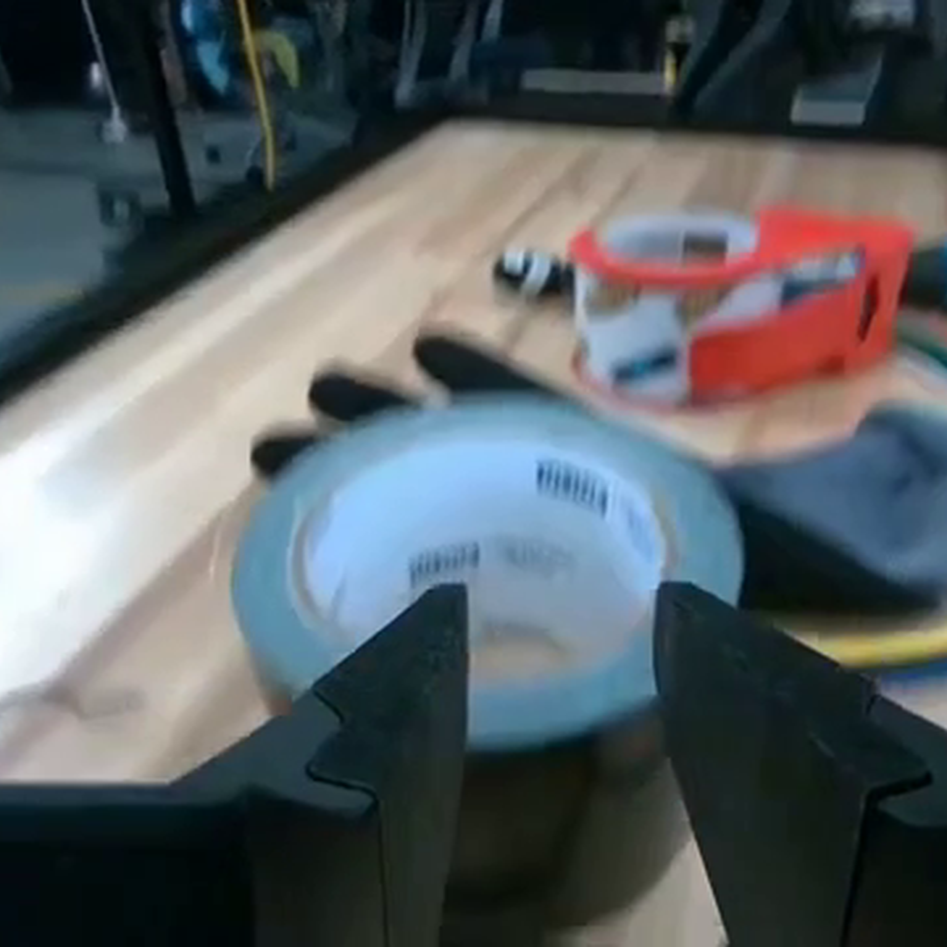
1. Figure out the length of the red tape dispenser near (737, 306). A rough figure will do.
About 130 mm, I think.
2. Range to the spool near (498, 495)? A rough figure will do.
Roughly 220 mm from the viewpoint.
